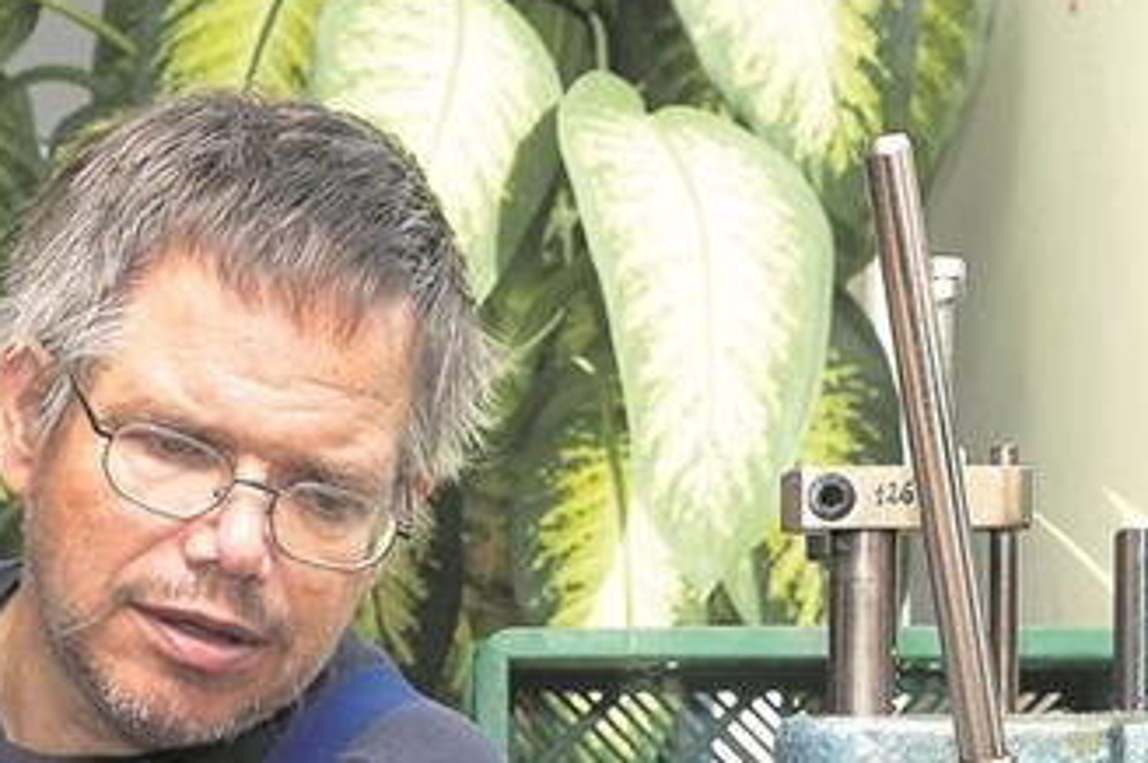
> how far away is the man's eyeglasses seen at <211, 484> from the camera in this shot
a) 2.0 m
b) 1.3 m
a
